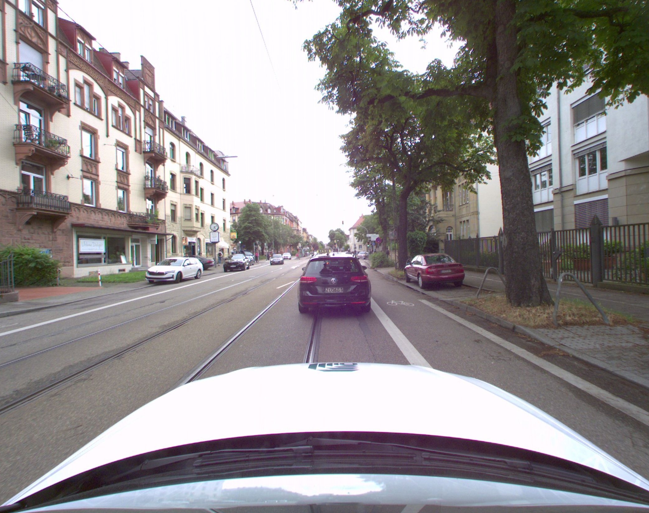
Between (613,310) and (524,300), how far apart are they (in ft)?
5.12

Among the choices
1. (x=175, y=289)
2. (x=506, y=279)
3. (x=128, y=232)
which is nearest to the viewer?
(x=506, y=279)

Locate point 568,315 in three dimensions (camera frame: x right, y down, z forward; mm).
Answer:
(4739, 1115, 5782)

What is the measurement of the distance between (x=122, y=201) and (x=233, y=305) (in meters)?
23.9

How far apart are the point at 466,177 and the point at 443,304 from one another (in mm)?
12650

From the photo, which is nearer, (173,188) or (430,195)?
(173,188)

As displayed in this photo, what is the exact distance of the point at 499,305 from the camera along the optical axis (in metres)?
6.99

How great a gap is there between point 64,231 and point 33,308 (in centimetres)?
1309

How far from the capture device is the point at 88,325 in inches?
268

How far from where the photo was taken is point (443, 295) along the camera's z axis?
10.3 metres

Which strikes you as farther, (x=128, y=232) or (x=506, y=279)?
(x=128, y=232)

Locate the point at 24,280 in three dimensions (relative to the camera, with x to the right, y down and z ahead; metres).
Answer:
(-15.21, 1.18, 15.54)

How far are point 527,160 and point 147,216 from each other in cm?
3151

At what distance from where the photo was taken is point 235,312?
765 centimetres

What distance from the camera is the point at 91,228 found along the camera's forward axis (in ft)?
72.9

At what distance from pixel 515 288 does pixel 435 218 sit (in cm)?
3043

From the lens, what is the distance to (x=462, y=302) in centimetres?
820

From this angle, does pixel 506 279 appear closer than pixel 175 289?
Yes

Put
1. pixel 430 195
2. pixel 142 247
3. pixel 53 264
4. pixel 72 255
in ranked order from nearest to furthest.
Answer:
pixel 53 264 < pixel 72 255 < pixel 142 247 < pixel 430 195

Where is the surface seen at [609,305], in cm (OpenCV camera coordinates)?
(664, 111, 692)

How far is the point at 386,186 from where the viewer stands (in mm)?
25058

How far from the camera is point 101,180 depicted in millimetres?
23134

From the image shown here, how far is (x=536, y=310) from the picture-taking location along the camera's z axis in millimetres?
6195
